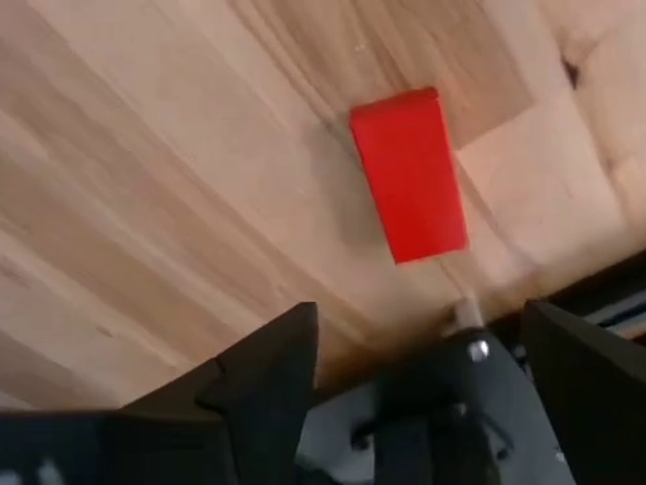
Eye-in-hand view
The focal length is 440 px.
- distance, fingertips to the red block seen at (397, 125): 2.5 in
